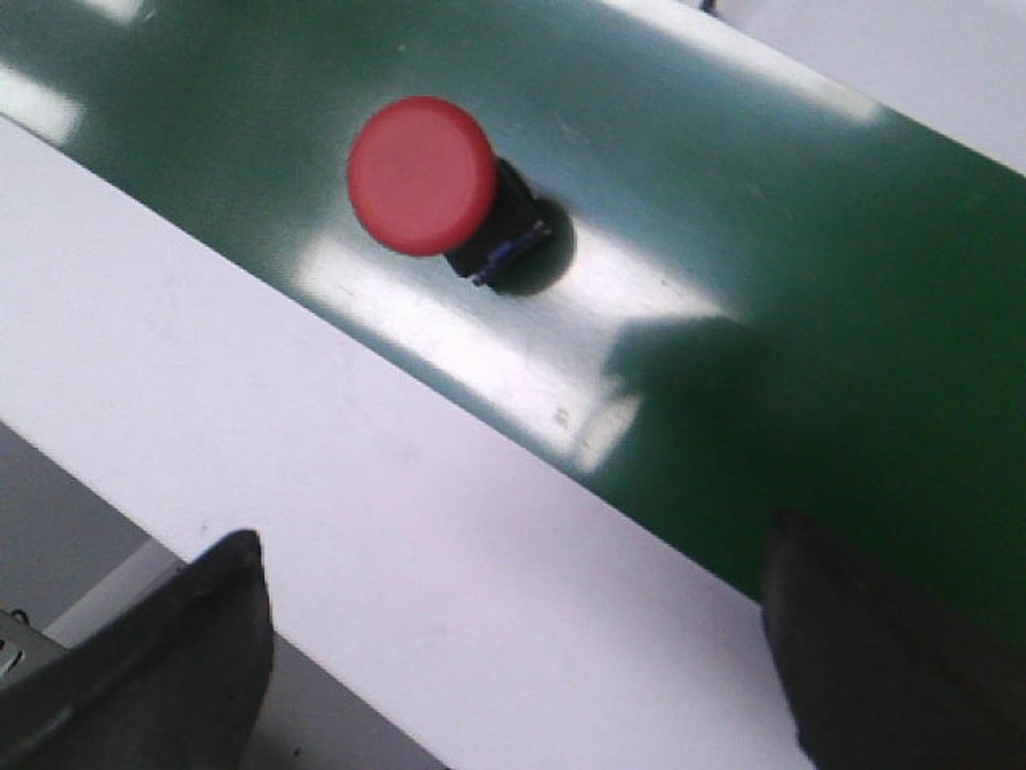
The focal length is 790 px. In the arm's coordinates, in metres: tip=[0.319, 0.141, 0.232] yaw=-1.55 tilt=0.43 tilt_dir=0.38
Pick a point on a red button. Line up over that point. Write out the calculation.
Red button: at (422, 161)
Where the gripper would land: (595, 481)
Offset right in the picture ≈ -0.032 m
Offset up in the picture ≈ 0.083 m
Picture right, in the arm's axes = (cos(yaw), sin(yaw)) = (cos(-1.55), sin(-1.55)) = (0.021, -1.000)
Picture up, in the arm's axes = (-sin(yaw), cos(yaw)) = (1.000, 0.021)
Move = offset right × picture right + offset up × picture up = -0.032 × (0.021, -1.000) + 0.083 × (1.000, 0.021) = (0.082, 0.034) m
Target = tip + move = (0.319, 0.141) + (0.082, 0.034) = (0.401, 0.175) m
Length of the move = √(0.082² + 0.034²) = 0.089 m
Lined up before the move (within 0.02 m)? 0.089 ≥ 0.02, so no
